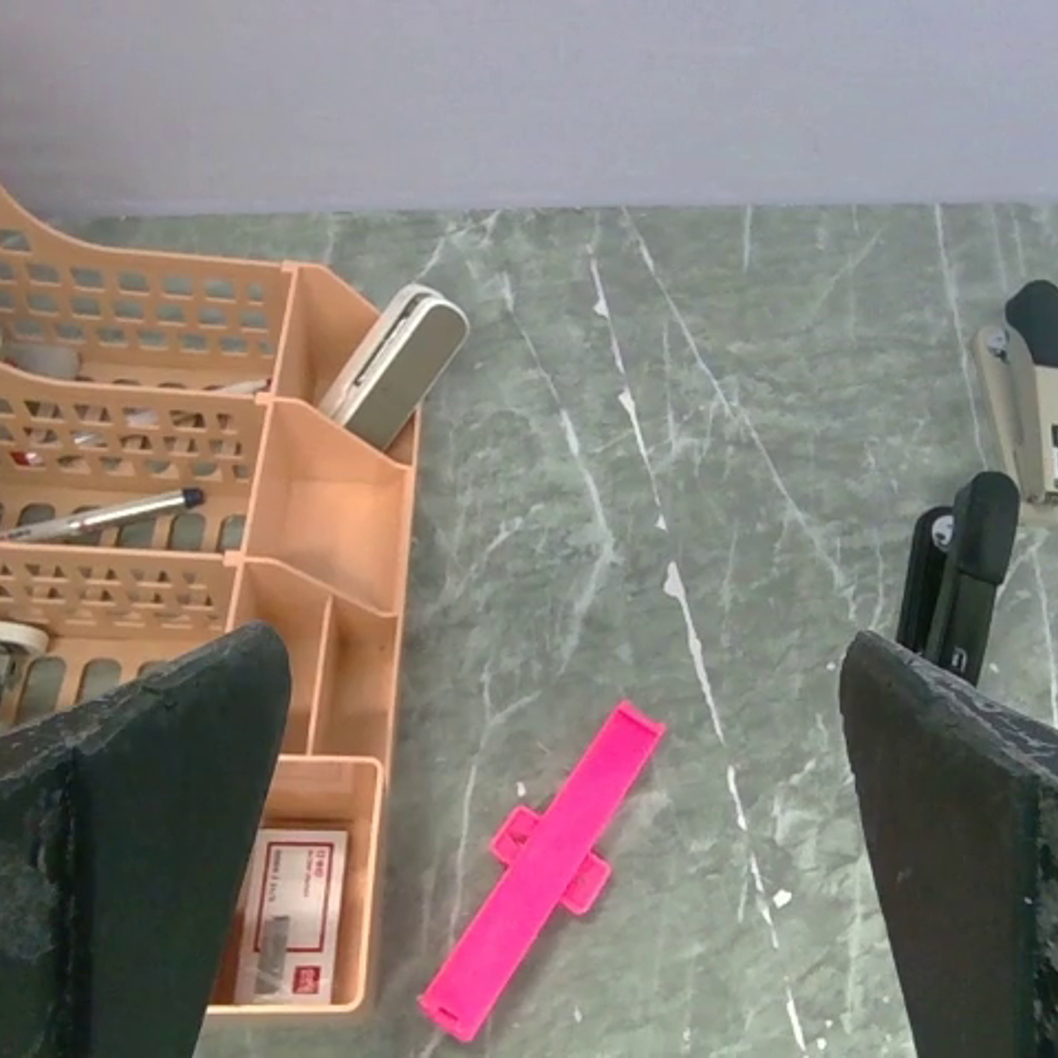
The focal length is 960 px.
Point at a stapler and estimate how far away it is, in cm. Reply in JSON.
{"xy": [1026, 353], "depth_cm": 57.5}
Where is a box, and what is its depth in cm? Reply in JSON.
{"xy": [294, 880], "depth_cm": 38.7}
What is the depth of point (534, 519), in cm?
51.1
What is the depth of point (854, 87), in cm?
60.6
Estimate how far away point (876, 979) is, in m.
0.420
